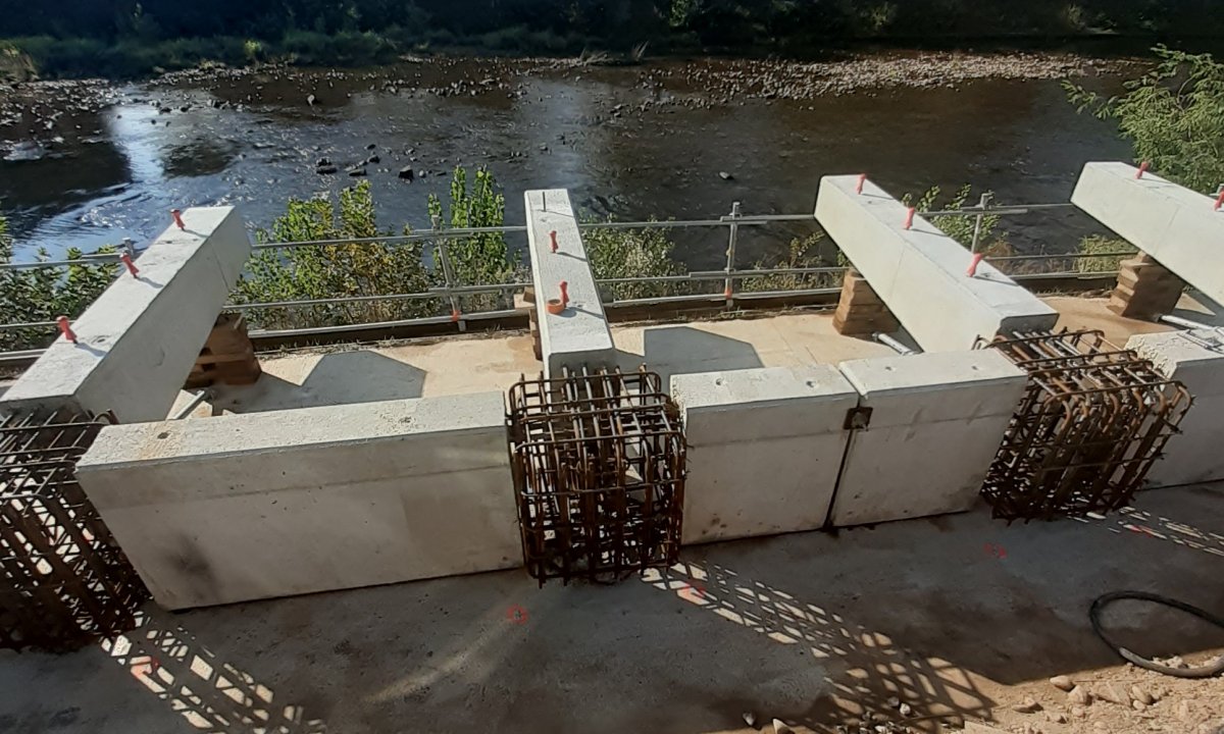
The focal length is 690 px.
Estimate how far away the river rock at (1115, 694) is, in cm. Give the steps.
Edge pixels: (1094, 690), (1131, 700)
Real size ≈ 20.7 cm
Size in the image = √((1131 - 1094)² + (700 - 690)²) = 38 px
Depth = focal length × real size / size in the image = 690 × 20.7 / 38 = 375.9 cm
